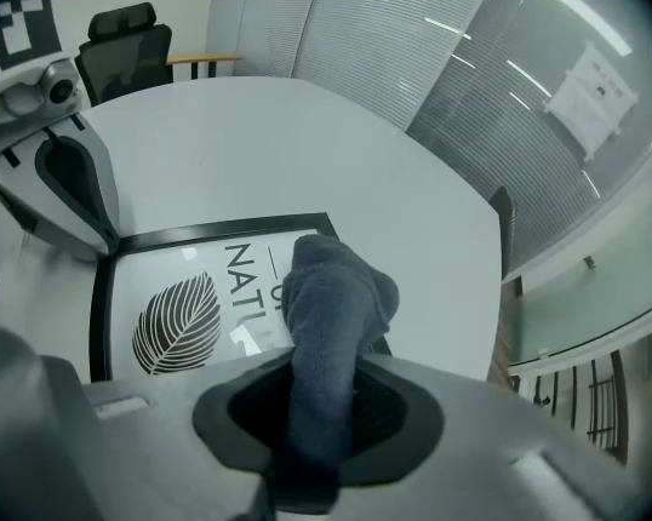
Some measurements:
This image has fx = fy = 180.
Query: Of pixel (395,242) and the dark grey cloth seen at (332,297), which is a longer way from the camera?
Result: pixel (395,242)
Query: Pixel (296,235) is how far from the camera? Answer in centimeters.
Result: roughly 16.5cm
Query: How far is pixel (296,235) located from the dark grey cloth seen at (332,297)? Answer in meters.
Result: roughly 0.087m
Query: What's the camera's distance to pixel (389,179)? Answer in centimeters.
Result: roughly 30.5cm
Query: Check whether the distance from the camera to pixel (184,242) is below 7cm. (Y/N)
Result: N
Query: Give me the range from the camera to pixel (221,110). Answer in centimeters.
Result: roughly 26.9cm
